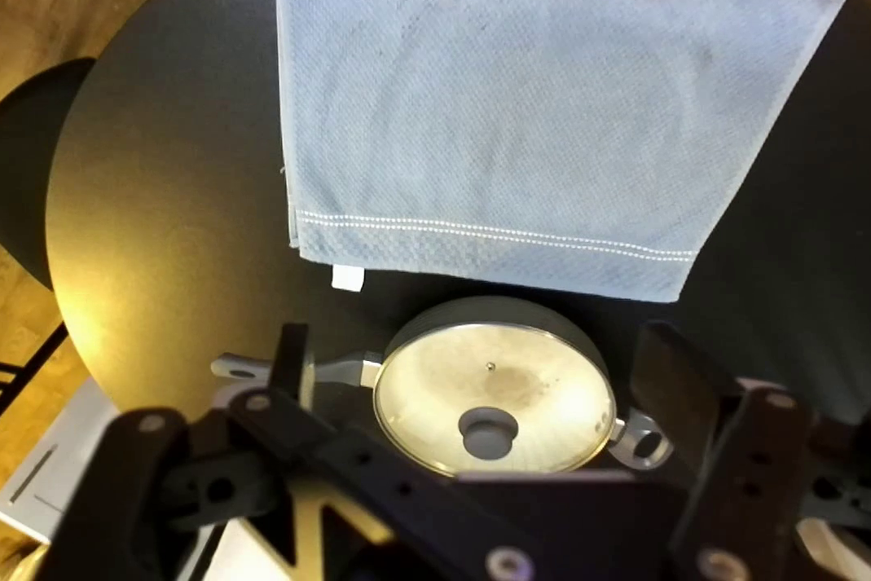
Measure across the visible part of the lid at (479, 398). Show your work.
Actual size: about 25.9 cm
Edge pixels: (374, 400), (612, 396)
Size in pixels = sqrt((612 - 374)^2 + (400 - 396)^2) = 238 px
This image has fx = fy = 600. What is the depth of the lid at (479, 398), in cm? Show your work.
Distance = focal length * actual size / size in pixels = 600 * 25.9 / 238 = 65.3 cm
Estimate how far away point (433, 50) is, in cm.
51.7
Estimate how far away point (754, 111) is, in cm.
50.1
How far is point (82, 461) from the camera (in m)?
1.590
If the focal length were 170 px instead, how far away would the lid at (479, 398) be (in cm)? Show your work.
Distance = focal length * actual size / size in pixels = 170 * 25.9 / 238 = 18.5 cm
